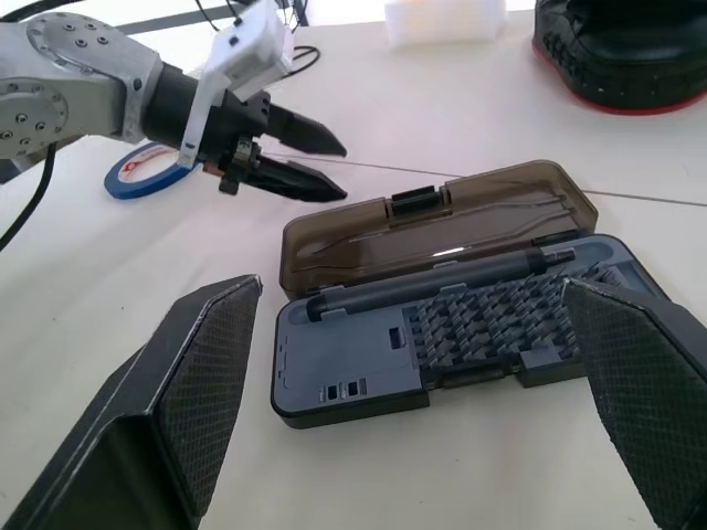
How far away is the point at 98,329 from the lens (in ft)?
1.08

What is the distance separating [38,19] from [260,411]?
249 millimetres

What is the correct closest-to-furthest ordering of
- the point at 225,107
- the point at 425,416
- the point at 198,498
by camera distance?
the point at 198,498 → the point at 425,416 → the point at 225,107

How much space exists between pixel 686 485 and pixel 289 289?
0.25m

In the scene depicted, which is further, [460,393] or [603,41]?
[603,41]

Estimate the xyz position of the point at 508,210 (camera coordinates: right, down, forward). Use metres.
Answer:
(0.108, -0.036, 0.295)

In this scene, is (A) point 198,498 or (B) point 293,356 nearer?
(A) point 198,498

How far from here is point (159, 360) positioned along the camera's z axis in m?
0.06

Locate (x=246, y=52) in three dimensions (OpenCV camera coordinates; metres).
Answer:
(-0.056, -0.116, 0.238)

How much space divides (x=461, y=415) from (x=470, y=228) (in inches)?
5.11

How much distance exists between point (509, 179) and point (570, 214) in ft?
0.18

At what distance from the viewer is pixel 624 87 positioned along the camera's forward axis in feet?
1.18

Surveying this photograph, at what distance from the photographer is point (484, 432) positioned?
0.668 ft

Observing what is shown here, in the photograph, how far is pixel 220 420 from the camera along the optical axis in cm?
7.6

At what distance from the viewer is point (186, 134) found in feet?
0.87

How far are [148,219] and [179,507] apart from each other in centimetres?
42.2

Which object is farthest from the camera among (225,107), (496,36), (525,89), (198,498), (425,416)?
(496,36)

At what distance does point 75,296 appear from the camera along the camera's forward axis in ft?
1.21

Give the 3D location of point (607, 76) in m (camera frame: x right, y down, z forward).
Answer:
(0.215, -0.156, 0.360)

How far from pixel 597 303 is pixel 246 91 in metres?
0.23

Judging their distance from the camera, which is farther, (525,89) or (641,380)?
(525,89)

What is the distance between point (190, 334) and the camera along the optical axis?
6.9cm

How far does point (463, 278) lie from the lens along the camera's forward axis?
9.99 inches
